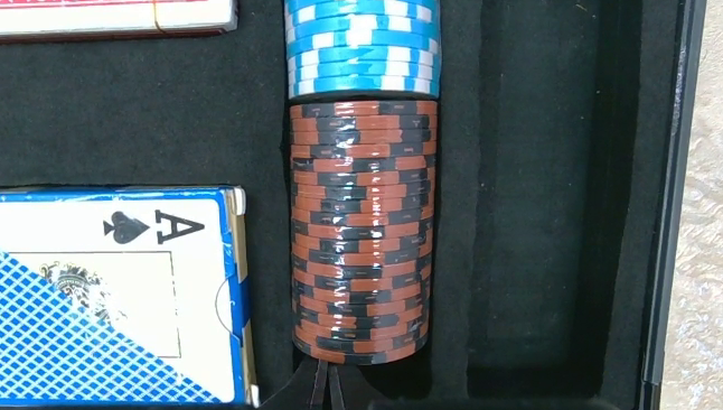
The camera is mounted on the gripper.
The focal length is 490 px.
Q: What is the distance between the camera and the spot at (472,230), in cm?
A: It's 13.6 centimeters away.
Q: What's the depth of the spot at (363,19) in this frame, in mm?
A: 113 millimeters or so.
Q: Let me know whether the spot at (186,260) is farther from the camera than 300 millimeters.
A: No.
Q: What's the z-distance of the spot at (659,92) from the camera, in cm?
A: It's about 13.3 centimeters away.
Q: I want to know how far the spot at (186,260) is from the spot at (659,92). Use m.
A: Looks like 0.134 meters.
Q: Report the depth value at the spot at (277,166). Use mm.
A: It's 134 millimeters away.
